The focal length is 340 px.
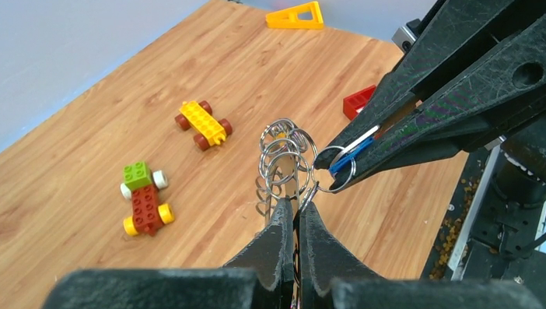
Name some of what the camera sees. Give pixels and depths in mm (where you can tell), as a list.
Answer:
- blue key (357, 150): 129 mm
- keyring (283, 156)

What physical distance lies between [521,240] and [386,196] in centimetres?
17.3

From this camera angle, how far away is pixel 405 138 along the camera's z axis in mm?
122

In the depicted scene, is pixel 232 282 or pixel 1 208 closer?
pixel 232 282

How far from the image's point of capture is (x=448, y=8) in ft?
0.384

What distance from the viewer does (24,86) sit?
633mm

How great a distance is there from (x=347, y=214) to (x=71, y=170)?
45.4 centimetres

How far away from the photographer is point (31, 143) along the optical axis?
633mm

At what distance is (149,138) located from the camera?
60.1 centimetres

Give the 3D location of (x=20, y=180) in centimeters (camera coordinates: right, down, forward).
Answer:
(-41.1, 4.4, 57.9)

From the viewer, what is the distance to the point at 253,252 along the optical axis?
3.47 inches

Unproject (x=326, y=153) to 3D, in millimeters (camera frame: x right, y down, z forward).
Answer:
(22, 0, 135)

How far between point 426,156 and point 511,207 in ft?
1.172

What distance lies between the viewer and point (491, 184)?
0.442 meters

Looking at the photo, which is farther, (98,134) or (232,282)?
(98,134)

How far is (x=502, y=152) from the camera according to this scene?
462 mm

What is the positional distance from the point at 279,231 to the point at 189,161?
47.3cm
